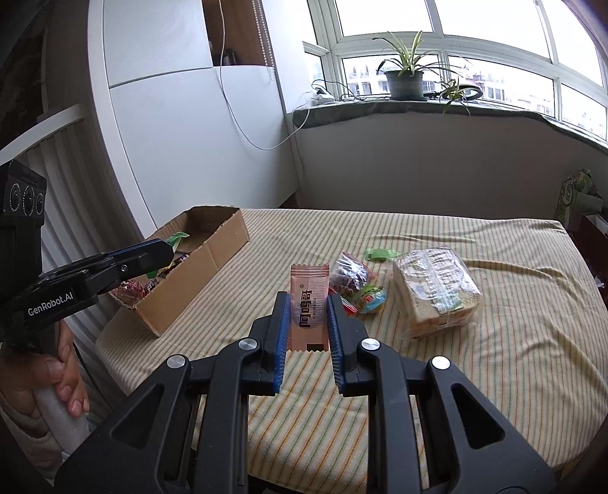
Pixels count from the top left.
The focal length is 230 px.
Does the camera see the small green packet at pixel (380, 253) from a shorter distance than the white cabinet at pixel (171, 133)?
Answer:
yes
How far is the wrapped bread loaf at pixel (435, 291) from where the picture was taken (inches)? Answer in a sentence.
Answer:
The range from the camera to the wrapped bread loaf at pixel (435, 291) is 8.1 inches.
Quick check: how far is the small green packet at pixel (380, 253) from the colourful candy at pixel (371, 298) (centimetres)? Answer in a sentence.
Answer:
The Euclidean distance from the small green packet at pixel (380, 253) to the colourful candy at pixel (371, 298) measures 10.3 centimetres.
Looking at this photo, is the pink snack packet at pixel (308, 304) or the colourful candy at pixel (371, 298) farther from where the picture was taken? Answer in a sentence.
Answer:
Ranking the pink snack packet at pixel (308, 304) and the colourful candy at pixel (371, 298) by depth, the farther comes out as the colourful candy.
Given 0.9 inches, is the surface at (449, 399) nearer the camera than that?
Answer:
no
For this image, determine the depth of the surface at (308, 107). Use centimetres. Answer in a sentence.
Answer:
The z-distance from the camera to the surface at (308, 107) is 76.3 centimetres.
